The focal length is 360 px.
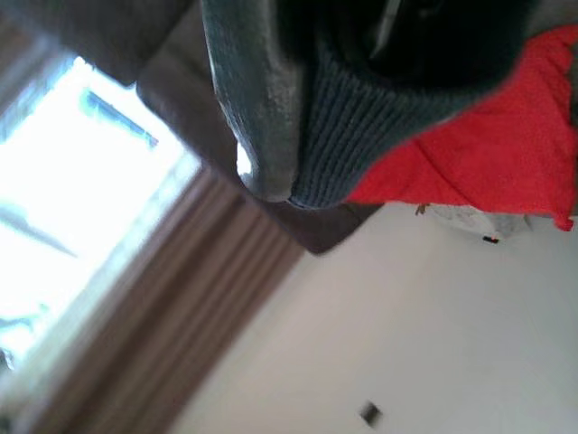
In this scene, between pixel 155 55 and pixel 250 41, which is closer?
pixel 250 41

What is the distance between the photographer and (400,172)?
932 millimetres

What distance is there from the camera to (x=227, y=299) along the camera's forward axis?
1588 mm

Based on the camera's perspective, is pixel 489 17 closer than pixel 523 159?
Yes

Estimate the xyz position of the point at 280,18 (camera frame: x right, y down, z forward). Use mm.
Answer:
(-2, -39, 69)

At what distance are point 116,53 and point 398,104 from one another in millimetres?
1083

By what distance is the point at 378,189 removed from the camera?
0.988 m

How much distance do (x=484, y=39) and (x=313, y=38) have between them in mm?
34

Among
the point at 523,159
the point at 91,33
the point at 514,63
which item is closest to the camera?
the point at 514,63

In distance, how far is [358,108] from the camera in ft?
0.263

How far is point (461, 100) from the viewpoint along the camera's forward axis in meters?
0.075

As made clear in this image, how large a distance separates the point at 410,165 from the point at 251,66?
89.5cm

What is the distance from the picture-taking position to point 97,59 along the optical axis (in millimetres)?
957

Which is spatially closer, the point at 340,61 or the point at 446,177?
the point at 340,61

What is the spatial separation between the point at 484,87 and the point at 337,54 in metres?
0.031

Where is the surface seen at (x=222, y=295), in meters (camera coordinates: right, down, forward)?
(-0.290, 0.314, 1.583)

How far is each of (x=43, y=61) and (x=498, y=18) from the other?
1460 mm

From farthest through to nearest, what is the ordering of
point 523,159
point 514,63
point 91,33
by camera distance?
point 91,33
point 523,159
point 514,63

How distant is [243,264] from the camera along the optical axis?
1.586 m

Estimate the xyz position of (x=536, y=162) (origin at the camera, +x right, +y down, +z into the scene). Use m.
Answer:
(0.479, -0.118, 0.695)

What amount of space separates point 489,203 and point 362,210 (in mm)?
424

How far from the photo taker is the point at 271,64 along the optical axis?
0.255 feet

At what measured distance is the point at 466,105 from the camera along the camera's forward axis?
76 mm
